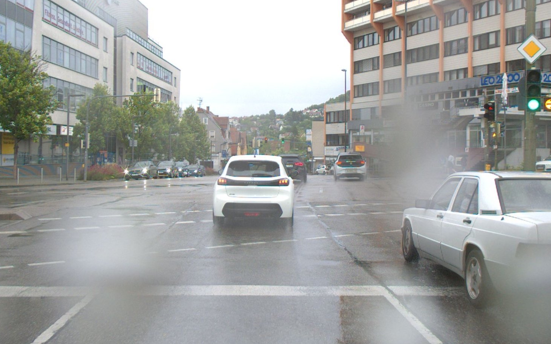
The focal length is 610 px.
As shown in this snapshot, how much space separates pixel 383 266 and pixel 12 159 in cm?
5185

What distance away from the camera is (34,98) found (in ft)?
141

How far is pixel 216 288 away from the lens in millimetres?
11574

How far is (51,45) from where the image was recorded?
190 ft

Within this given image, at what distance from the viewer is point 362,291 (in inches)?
273

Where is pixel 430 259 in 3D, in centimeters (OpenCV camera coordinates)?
(210, 112, 834)

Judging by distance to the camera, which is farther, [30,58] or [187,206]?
[30,58]

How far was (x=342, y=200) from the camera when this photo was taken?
764 inches

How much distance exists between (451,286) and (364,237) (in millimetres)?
3947

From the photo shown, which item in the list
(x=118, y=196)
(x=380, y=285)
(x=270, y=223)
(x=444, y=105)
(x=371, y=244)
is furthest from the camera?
(x=444, y=105)

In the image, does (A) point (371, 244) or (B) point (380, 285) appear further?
(A) point (371, 244)

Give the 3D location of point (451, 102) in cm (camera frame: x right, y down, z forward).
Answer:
(2076, -786, 7208)

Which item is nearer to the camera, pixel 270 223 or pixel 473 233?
pixel 473 233

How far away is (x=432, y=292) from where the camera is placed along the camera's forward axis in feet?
23.0

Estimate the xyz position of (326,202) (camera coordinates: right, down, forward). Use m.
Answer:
(1.58, 0.89, 18.78)

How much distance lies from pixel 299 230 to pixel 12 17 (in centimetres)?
4543

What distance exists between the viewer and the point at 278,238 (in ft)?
38.3

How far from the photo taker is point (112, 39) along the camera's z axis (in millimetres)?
75965

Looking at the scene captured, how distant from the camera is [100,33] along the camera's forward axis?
7150 cm

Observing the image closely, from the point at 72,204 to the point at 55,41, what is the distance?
45.9m

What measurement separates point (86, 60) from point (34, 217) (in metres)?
57.4

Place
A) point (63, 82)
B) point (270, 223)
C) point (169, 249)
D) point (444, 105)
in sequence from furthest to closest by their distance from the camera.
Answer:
point (444, 105) > point (63, 82) > point (270, 223) > point (169, 249)

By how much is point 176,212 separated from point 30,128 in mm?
32207
